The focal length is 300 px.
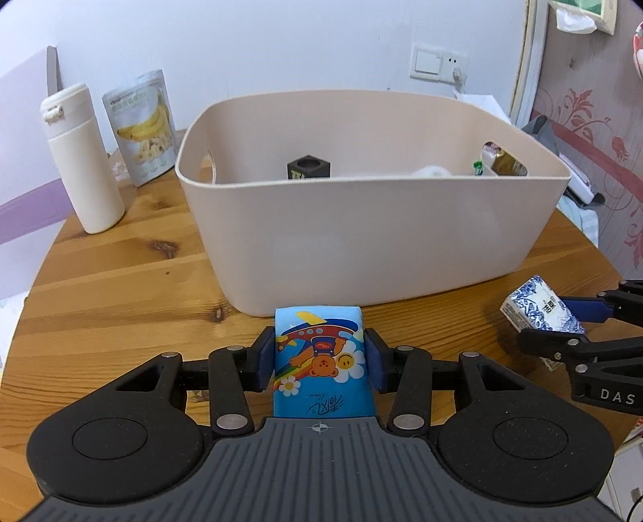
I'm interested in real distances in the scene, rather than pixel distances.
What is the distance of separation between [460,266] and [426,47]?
63.5 centimetres

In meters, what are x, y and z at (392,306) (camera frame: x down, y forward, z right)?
(0.034, 0.227, 0.056)

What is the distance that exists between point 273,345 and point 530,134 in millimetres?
759

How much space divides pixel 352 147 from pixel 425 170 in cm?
9.0

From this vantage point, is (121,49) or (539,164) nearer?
(539,164)

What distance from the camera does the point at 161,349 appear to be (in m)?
0.195

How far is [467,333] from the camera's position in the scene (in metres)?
0.208

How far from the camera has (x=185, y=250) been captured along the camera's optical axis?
272mm

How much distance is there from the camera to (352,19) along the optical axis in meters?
0.473

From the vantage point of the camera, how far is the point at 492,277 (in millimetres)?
229

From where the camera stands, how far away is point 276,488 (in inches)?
1.64

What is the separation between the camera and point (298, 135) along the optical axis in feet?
0.990

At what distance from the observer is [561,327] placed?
157 millimetres

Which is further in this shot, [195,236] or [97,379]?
[195,236]

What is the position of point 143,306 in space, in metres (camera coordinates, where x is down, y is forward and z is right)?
(0.037, 0.222, -0.150)

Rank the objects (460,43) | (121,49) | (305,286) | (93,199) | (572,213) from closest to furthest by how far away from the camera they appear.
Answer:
(305,286) < (93,199) < (121,49) < (572,213) < (460,43)

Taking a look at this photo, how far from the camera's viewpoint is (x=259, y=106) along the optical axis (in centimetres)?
27.2

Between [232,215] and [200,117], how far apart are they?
13.7 centimetres

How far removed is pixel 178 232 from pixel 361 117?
0.235 metres

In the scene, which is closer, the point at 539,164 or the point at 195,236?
the point at 539,164

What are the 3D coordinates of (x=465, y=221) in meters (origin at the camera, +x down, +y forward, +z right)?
(-0.025, 0.162, 0.086)

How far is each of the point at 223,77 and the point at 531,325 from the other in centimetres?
63.6

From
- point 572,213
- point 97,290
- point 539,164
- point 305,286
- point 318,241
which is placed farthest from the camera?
point 572,213
